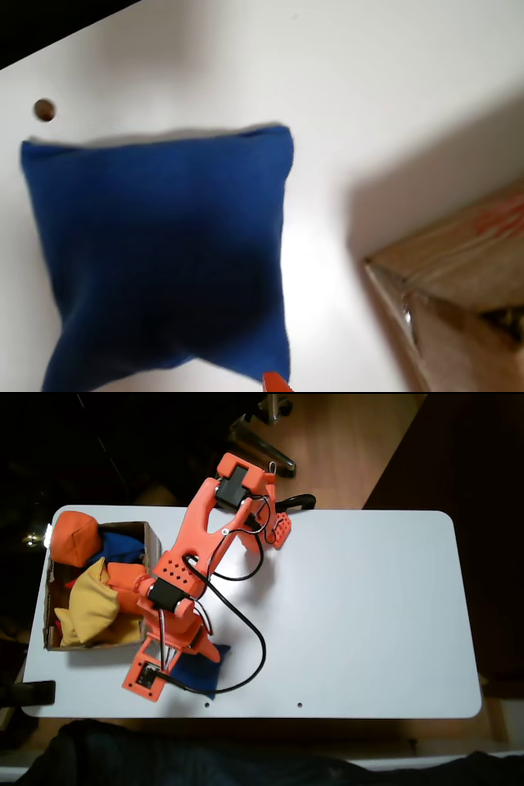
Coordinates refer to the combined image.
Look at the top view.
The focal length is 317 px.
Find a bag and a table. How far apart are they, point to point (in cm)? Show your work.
Bag: pixel (160, 255), depth: about 11.2 cm
Table: pixel (43, 110), depth: about 11.3 cm
Gap across the image: about 6.6 cm
Depth gap = 11.3 - 11.2 = 0.1 cm
Total distance = sqrt(gap across the image^2 + depth gap^2) = sqrt(6.6^2 + 0.1^2) = 6.6 cm
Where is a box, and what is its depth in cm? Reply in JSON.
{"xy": [463, 265], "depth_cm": 8.6}
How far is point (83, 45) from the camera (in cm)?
11.0
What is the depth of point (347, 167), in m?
0.12
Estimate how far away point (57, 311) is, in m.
0.13
